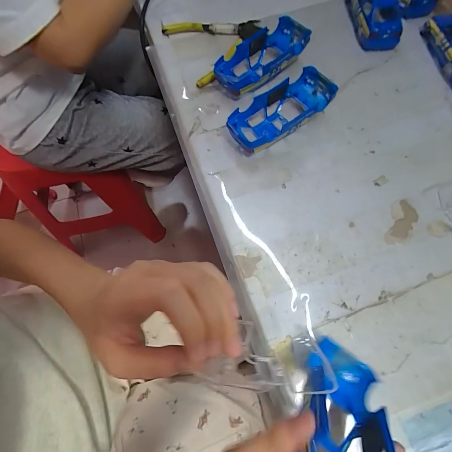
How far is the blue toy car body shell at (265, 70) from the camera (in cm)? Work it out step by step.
Endpoints: (221, 85), (304, 25)
Real span ≈ 13.3 cm
Span in the image = sqrt((304 - 221)^2 + (85 - 25)^2) = 102 px
Focal length ≈ 280 px
Distance = focal length * real span / span in the image = 280 * 13.3 / 102 = 36.5 cm
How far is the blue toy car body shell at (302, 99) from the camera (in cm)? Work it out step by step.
Endpoints: (233, 139), (330, 80)
Real span ≈ 13.5 cm
Span in the image = sqrt((330 - 233)^2 + (139 - 80)^2) = 114 px
Distance = focal length * real span / span in the image = 280 * 13.5 / 114 = 33.2 cm
